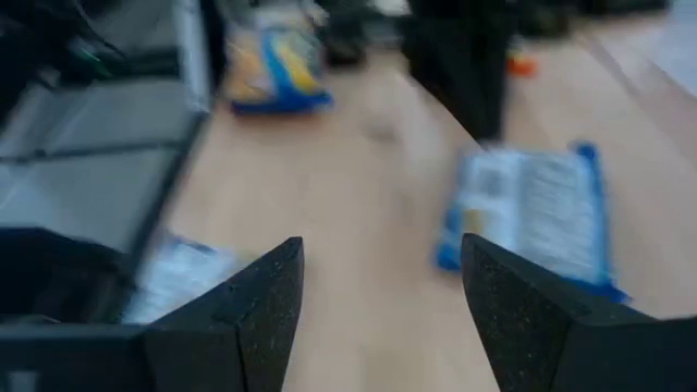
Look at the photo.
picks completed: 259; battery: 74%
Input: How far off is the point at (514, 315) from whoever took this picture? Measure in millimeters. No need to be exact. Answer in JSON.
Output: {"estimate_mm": 78}
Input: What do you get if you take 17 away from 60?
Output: Taking 17 away from 60 leaves 43.
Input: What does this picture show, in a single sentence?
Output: It shows a blurry close-up of an open dark gripper above a light tan surface with a few packets scattered on it.
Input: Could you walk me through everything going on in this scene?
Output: A blurry view looks past two dark gripper fingers onto a pale wooden-looking surface. A blue and white packet lies on the right, a blue packet with yellow on it sits toward the back, and another pale item is at the lower left. Dark, out-of-focus shapes fill the left side and part of the top.
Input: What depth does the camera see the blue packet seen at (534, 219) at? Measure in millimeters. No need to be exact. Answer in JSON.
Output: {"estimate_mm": 245}
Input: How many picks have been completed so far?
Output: So far, 259 picks have been completed.
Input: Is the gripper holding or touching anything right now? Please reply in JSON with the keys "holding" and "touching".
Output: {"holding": null, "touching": null}
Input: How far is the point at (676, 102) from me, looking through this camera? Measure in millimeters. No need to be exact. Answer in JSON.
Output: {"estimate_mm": 339}
